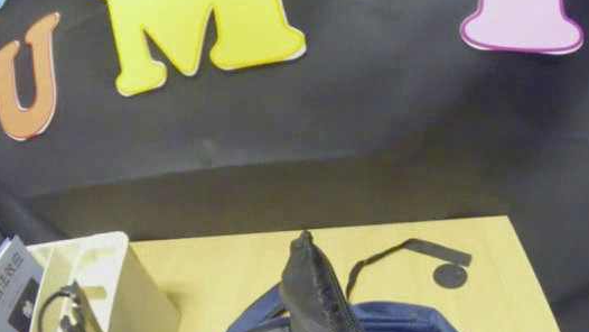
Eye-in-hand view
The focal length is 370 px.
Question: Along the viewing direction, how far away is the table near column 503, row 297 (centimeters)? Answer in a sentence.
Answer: It's roughly 44.7 cm from the lens.

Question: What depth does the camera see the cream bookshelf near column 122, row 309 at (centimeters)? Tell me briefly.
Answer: About 42.4 cm.

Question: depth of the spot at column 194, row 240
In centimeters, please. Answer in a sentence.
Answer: The depth is 76.6 cm.

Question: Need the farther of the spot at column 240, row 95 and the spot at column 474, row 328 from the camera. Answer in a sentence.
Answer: I think the spot at column 240, row 95.

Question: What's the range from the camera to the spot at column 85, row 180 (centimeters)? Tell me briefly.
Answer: Depth: 74.0 cm.

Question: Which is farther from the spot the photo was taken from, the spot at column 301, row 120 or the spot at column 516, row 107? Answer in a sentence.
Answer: The spot at column 301, row 120 is further.

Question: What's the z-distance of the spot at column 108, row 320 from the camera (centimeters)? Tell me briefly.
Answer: Roughly 38.4 cm from the viewpoint.

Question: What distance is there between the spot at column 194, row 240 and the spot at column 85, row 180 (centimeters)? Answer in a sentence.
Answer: I'd say 30.7 cm.

